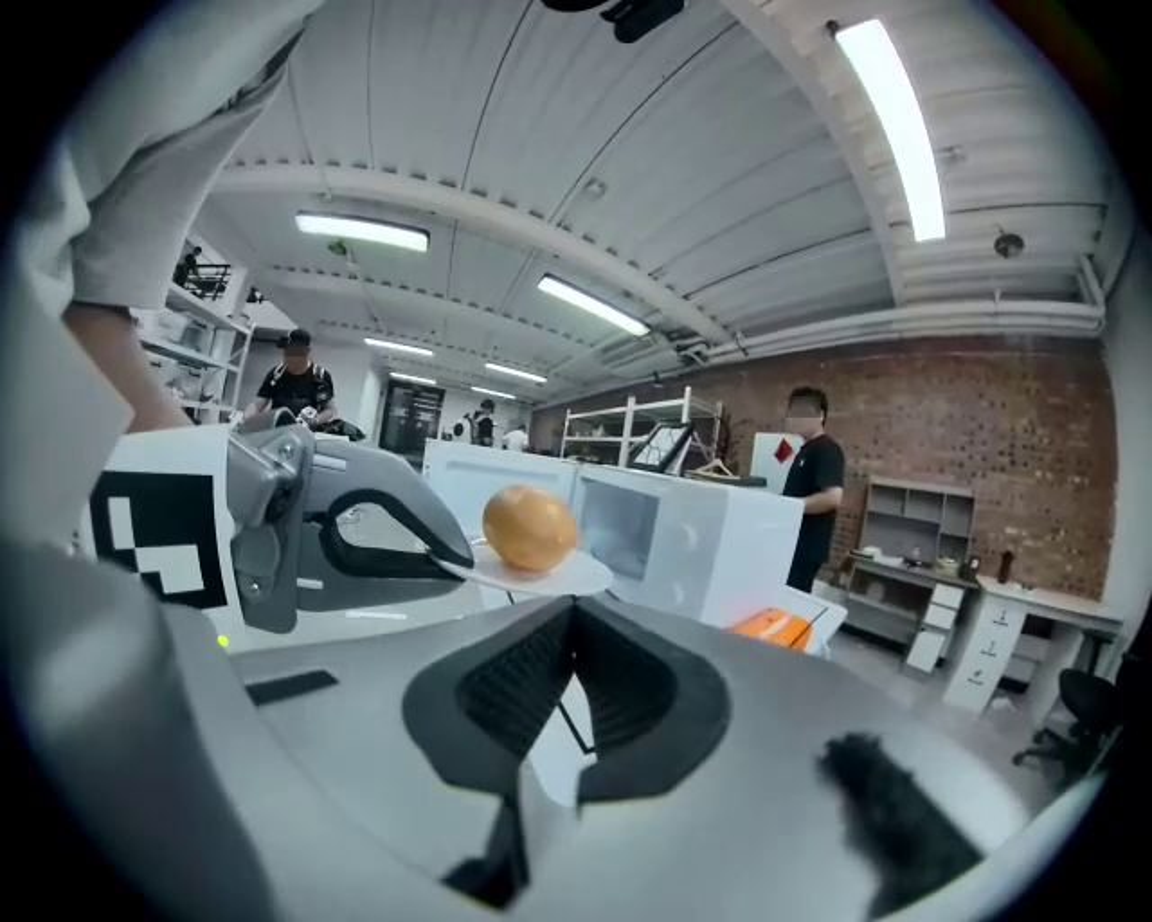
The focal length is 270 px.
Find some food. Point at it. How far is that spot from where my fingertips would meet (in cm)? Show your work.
Where the fingertips would meet: at (560, 588), depth: about 10.7 cm
Food: at (530, 526), depth: about 16.5 cm
Ahead = object depth - fingertip depth = 16.5 - 10.7 = 5.8 cm
Right of the fingertips: about -2.2 cm
Down from the fingertips: about -1.2 cm
Total distance = sqrt(ahead^2 + right^2 + down^2) = sqrt(5.8^2 + (-2.2)^2 + (-1.2)^2) = 6.3 cm
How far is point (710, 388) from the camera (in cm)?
302.6
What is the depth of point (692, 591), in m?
0.311
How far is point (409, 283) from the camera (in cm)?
267.4
